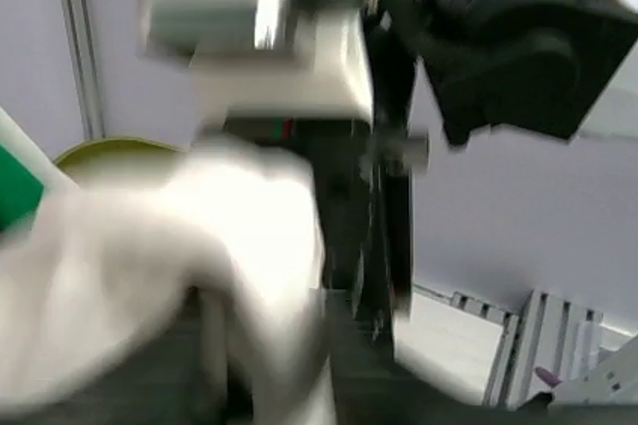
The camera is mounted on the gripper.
How far does the bunched white cloth near (169, 272) sit to either side of the jaws? Use mm. Positive means left. 18
